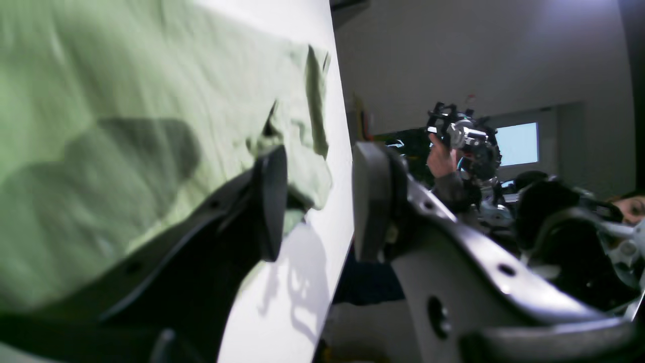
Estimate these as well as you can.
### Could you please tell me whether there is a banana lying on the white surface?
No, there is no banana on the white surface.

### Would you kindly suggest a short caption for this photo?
Gripper jaws reaching toward rumpled fabric on a tabletop.

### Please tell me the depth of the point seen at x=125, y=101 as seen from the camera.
Approximately 12.5 cm

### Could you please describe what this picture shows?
A dark two-fingered gripper is held over a pale green cloth on a white surface, with a gloved or mechanical-looking hand and other equipment in the dim room behind.

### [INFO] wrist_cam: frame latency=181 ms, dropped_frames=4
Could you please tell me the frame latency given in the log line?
181 ms

